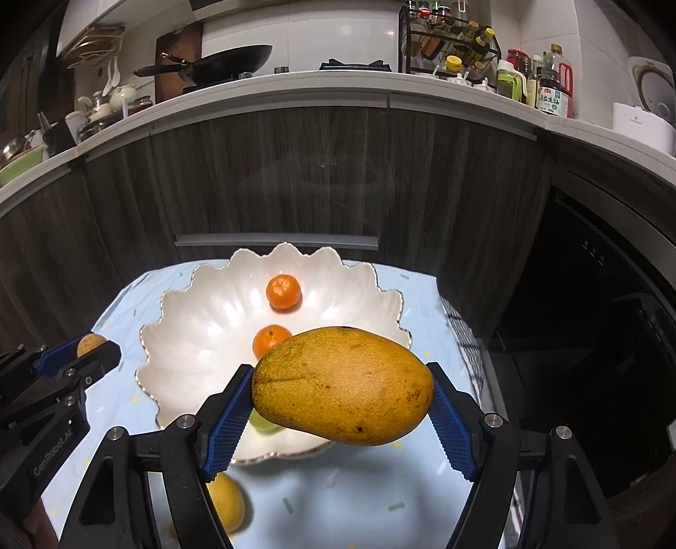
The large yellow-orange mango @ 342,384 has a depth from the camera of 9 centimetres.
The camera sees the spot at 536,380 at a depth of 48 centimetres.
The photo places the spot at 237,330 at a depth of 32 centimetres.
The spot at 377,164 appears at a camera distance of 54 centimetres.
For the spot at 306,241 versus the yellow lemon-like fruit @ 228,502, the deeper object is the spot at 306,241.
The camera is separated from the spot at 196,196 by 61 centimetres.
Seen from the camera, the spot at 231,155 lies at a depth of 55 centimetres.
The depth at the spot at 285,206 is 62 centimetres.
